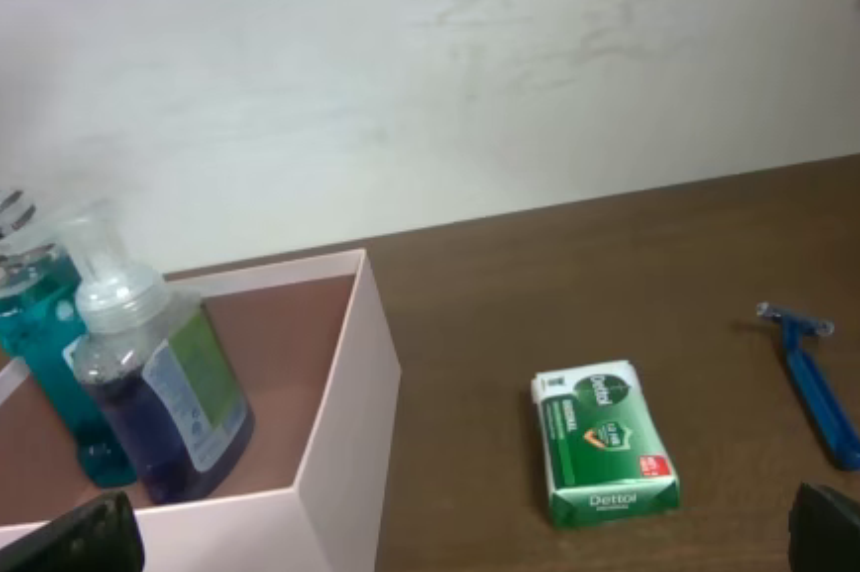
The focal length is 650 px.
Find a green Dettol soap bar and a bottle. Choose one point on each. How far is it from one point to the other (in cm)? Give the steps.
Green Dettol soap bar: at (609, 468), depth ≈ 28.9 cm
Bottle: at (151, 365), depth ≈ 31.8 cm
Offset in the image plane ≈ 22.4 cm
Depth offset = 31.8 - 28.9 = 2.9 cm
Distance = √(offset in the image plane² + depth offset²) = √(22.4² + 2.9²) = 22.6 cm
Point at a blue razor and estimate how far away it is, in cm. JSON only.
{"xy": [799, 325], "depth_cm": 37.5}
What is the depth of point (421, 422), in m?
0.381
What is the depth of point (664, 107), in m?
0.582
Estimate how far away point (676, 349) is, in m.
0.396
